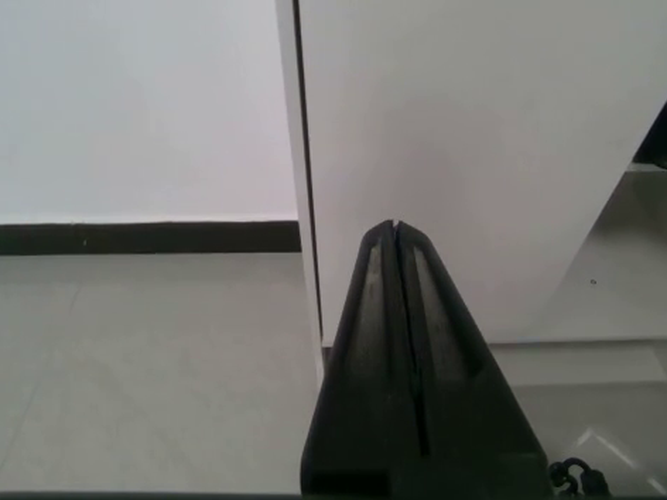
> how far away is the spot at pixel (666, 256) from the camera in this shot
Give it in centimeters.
49.2 cm.
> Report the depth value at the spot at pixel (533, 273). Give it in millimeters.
351 mm.
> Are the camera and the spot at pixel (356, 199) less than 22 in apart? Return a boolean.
True
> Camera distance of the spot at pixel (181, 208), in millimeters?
589 mm.
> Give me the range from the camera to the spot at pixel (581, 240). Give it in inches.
12.7 in.
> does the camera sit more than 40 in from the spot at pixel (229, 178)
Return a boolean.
False
